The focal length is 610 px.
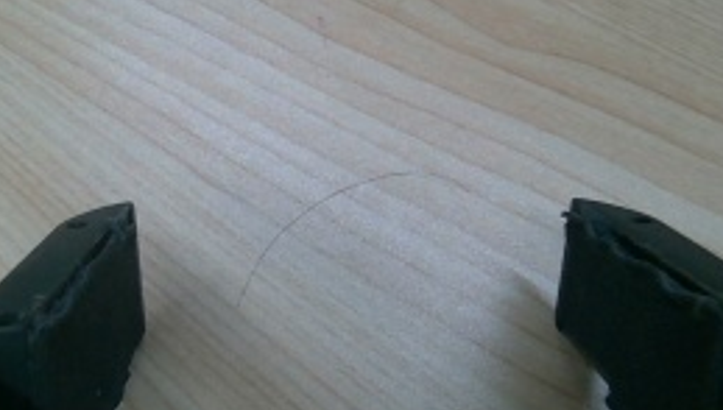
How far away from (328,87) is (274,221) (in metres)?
0.034

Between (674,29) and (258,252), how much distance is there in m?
0.111

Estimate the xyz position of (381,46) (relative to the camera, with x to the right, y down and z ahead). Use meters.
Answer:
(0.004, -0.036, 0.138)

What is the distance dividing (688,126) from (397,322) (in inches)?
3.06

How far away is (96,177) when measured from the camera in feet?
0.378

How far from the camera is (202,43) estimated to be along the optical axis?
0.134 meters

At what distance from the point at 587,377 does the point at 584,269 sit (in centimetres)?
3.1

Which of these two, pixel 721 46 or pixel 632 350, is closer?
pixel 632 350

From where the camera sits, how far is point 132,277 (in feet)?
0.271

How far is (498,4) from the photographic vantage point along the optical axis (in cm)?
14.8

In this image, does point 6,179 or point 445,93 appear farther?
point 445,93

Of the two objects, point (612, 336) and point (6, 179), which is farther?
point (6, 179)

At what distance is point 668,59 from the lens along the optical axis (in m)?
0.144

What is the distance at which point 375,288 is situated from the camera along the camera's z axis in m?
0.110

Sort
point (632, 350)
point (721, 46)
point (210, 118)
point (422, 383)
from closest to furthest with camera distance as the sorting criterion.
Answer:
point (632, 350) < point (422, 383) < point (210, 118) < point (721, 46)

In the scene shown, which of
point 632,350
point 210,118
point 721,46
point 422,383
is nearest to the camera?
point 632,350

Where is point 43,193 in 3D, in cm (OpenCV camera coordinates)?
(-6.2, -0.2, 11.2)

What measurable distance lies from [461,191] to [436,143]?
0.012m

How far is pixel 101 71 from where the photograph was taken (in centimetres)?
12.8

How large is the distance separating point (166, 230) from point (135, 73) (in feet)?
0.129

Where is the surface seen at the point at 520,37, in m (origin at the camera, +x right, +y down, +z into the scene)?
(0.036, -0.039, 0.143)

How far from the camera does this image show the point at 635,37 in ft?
0.480

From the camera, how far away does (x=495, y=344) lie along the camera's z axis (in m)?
0.108
